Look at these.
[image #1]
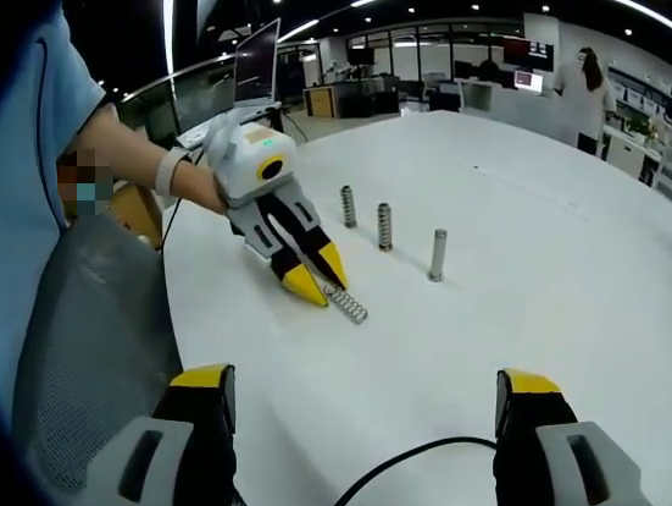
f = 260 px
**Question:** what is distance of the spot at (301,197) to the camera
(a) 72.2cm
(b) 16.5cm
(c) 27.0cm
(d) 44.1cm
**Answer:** (c)

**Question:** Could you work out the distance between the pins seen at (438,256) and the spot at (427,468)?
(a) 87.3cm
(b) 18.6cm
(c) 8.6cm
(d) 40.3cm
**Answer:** (b)

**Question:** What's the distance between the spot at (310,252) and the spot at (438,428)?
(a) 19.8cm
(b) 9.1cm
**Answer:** (a)

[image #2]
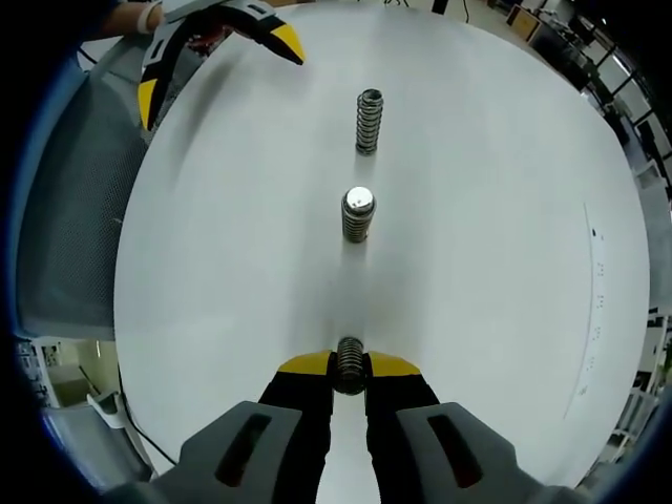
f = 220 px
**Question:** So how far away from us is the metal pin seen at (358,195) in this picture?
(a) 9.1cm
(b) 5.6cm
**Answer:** (a)

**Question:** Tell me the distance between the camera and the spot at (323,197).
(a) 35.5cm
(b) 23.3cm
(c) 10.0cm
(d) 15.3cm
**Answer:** (d)

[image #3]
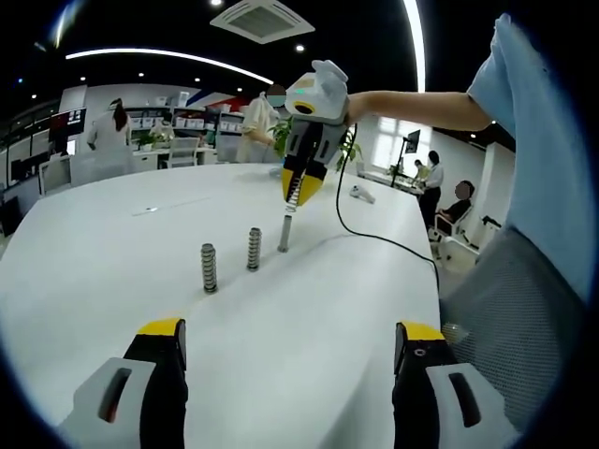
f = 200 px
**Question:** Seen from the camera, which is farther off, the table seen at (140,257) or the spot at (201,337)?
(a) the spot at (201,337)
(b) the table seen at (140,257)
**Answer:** (b)

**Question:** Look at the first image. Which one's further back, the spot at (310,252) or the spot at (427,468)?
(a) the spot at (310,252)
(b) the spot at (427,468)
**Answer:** (a)

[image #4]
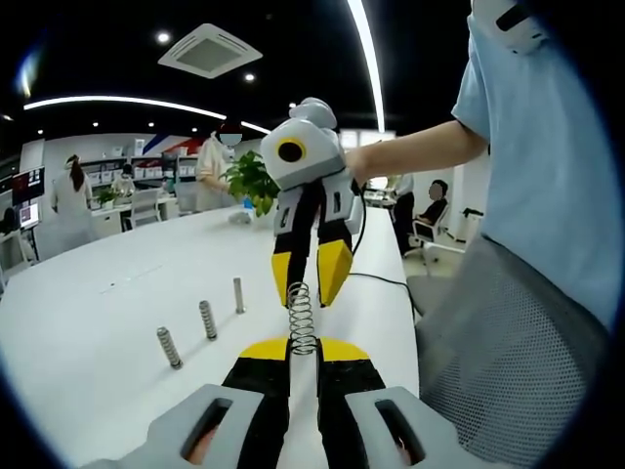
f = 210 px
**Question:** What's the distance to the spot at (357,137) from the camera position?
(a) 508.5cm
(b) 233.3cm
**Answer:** (a)

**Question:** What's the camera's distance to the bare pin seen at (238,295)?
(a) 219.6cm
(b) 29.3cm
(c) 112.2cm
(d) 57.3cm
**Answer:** (b)

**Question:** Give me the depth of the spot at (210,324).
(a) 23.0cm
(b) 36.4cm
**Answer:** (a)

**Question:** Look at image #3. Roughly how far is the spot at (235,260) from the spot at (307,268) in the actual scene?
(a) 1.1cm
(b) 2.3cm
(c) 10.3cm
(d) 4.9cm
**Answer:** (c)

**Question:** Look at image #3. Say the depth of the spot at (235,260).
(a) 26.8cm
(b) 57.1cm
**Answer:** (a)

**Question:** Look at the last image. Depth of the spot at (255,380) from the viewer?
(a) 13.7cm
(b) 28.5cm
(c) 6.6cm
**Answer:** (c)

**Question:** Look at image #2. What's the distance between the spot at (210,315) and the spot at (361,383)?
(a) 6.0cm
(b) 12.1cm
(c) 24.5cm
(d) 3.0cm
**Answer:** (b)

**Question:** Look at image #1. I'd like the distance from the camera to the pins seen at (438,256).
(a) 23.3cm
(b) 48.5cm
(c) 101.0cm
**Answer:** (a)

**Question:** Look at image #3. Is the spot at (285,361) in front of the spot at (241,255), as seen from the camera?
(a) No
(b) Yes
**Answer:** (b)

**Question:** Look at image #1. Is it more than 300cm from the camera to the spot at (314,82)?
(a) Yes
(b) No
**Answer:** (a)

